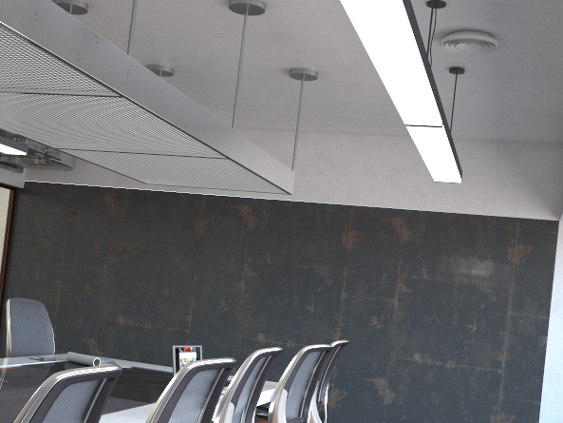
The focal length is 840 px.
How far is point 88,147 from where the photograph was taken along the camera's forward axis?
19.4ft

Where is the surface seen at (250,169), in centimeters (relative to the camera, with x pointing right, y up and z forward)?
(-23, 30, 605)

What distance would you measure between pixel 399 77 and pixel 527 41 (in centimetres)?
249

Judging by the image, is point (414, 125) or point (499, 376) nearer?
point (414, 125)

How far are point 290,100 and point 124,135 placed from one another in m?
3.35

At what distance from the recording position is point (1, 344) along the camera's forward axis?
34.7ft

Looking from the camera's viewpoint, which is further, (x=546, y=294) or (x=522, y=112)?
(x=546, y=294)

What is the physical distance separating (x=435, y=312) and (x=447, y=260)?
1.89 feet

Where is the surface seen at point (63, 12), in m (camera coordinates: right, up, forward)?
(-0.90, 0.81, 3.48)

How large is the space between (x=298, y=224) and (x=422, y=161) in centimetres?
156

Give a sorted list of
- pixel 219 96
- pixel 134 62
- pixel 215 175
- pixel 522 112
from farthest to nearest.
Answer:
pixel 219 96 > pixel 522 112 > pixel 215 175 > pixel 134 62

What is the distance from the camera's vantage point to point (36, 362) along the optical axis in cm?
594

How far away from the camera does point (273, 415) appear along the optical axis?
15.9 ft

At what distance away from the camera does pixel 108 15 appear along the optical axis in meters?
6.32

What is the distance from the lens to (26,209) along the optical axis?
1072 centimetres

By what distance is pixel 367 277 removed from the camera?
948 centimetres

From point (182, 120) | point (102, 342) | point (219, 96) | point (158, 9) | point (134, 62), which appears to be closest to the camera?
point (134, 62)

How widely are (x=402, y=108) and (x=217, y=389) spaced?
74.2 inches

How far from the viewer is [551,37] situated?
5856 millimetres

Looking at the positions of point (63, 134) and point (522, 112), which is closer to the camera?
point (63, 134)

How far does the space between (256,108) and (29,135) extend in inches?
142

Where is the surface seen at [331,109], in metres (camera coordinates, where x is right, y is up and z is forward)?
(0.50, 1.02, 8.64)

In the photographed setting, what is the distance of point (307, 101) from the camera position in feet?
27.5
